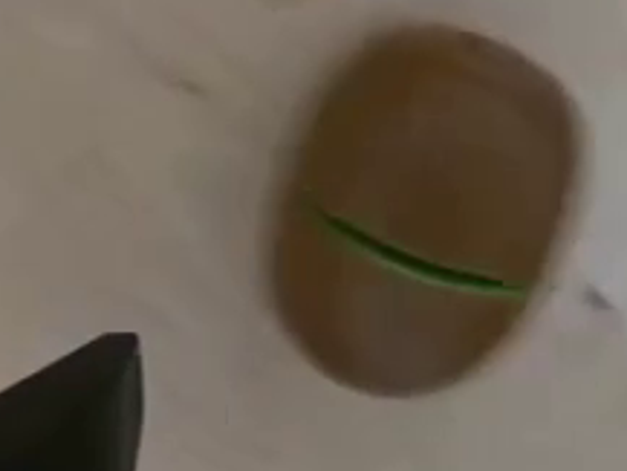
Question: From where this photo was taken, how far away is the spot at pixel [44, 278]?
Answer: 20.5 cm

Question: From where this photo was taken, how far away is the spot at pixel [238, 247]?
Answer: 20.6 cm

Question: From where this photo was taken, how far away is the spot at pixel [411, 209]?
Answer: 16.3 cm

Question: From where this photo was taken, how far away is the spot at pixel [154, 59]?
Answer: 19.0 cm

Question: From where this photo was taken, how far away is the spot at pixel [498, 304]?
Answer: 17.4 cm

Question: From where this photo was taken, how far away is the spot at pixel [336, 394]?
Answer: 22.2 cm

